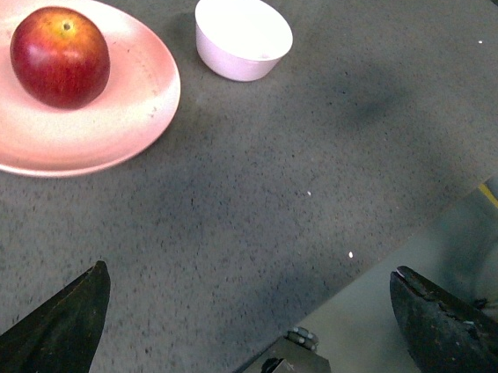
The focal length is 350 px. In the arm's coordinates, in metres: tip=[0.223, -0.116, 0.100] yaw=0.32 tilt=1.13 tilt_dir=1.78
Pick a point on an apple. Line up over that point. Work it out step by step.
Apple: at (59, 56)
Where the gripper would land: (161, 370)
Error right in the picture: about -0.112 m
Error up in the picture: about 0.206 m
Picture right, in the arm's axes = (cos(yaw), sin(yaw)) = (cos(0.32), sin(0.32)) = (0.949, 0.315)
Picture up, in the arm's axes = (-sin(yaw), cos(yaw)) = (-0.315, 0.949)
Move = error right * picture right + error up * picture up = -0.112 * (0.949, 0.315) + 0.206 * (-0.315, 0.949) = (-0.171, 0.160) m
New position = tip + move = (0.223, -0.116) + (-0.171, 0.160) = (0.052, 0.044) m
Distance to move = sqrt((-0.171)^2 + 0.160^2) = 0.234 m
Already lined up (within 0.02 m)? 0.234 >= 0.02, so no
